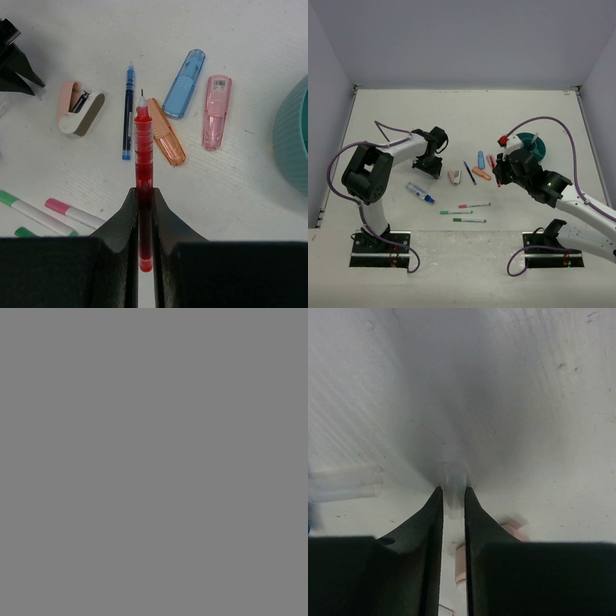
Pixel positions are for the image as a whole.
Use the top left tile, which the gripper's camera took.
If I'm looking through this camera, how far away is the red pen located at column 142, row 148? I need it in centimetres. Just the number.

12.6

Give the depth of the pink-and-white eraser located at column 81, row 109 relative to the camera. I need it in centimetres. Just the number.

29.7

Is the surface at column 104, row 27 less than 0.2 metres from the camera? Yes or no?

No

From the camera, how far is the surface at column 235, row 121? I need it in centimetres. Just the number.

29.2

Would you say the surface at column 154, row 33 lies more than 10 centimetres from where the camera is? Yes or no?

Yes

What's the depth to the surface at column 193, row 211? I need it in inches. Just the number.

11.3

